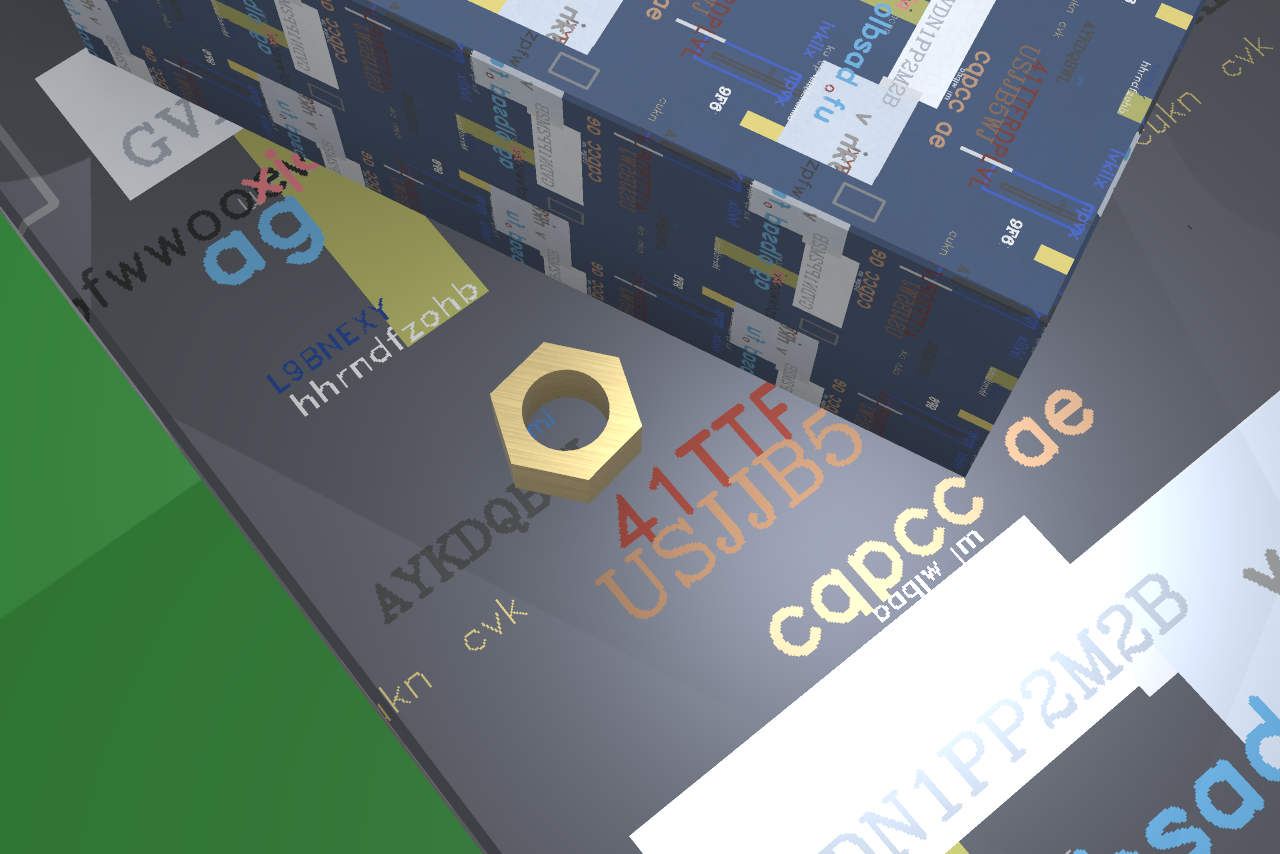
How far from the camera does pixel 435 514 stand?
1.084ft

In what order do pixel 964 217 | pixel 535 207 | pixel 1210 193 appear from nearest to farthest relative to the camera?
pixel 964 217 → pixel 535 207 → pixel 1210 193

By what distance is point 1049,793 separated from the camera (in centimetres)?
31.2

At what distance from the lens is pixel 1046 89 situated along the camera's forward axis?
28.4 centimetres

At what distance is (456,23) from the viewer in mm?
288

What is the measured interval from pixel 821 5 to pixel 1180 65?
118mm

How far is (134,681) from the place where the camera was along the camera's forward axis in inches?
41.90

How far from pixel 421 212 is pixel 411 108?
0.137ft

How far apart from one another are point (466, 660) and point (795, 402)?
82 millimetres

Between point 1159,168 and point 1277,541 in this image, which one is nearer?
point 1277,541

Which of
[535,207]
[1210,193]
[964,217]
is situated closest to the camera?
[964,217]

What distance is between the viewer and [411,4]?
28.9 centimetres

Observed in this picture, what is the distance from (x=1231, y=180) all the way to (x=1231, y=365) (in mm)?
43

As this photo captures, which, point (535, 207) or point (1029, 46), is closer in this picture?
point (1029, 46)

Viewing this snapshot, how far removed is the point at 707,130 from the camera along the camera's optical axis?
28.0cm

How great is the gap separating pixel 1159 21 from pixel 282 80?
16.2 cm

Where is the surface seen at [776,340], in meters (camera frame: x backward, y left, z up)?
(-0.322, -0.026, 0.016)

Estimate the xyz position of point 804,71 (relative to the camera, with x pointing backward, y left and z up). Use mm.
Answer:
(-285, -27, 59)

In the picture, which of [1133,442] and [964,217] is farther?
[1133,442]

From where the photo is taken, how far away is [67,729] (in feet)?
3.454

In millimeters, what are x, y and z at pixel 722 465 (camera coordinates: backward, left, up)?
(-335, -16, -8)

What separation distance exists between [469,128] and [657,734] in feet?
0.380

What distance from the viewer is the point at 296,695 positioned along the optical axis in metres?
1.062
